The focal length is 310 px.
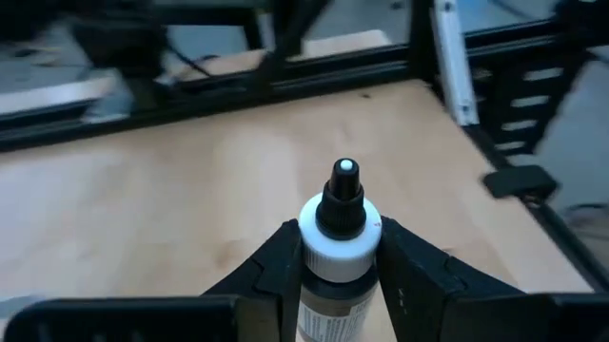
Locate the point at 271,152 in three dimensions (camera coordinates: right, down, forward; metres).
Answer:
(-0.037, -0.023, 0.326)

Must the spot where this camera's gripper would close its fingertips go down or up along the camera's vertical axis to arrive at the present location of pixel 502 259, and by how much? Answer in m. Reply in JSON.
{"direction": "down", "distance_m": 0.041}

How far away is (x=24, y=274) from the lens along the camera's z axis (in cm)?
26.2

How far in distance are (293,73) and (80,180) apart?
0.914 feet

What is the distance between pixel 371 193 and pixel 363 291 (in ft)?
0.591

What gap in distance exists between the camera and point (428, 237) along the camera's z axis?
23.5cm

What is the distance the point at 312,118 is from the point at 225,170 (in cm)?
11.6

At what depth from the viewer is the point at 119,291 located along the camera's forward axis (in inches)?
9.42

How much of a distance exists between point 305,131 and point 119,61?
22.2 centimetres

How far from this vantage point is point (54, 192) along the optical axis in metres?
0.330

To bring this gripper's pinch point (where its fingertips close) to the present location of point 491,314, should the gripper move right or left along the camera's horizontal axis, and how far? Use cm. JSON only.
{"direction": "right", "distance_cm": 1.8}

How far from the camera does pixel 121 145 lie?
14.69 inches

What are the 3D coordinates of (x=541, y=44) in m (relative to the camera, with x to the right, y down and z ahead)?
(0.299, -0.166, 0.387)

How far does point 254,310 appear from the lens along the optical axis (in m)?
0.046

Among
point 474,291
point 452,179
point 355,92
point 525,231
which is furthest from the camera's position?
point 355,92

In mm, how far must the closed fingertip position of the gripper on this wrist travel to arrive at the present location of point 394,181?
181

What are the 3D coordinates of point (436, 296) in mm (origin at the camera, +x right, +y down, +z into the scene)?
(26, 25, 63)

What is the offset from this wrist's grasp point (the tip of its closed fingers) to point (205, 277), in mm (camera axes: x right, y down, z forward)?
(-89, 61, 127)

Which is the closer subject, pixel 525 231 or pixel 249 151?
pixel 525 231

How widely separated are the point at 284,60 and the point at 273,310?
38.8 cm

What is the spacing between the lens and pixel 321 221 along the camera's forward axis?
91 mm

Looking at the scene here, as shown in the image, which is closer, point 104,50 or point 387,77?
point 104,50

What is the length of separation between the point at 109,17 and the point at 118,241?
22.2cm

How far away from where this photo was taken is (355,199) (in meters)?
0.084

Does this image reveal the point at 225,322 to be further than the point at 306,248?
No

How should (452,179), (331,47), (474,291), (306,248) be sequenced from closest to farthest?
(474,291) < (306,248) < (452,179) < (331,47)

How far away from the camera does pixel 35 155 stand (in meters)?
0.383
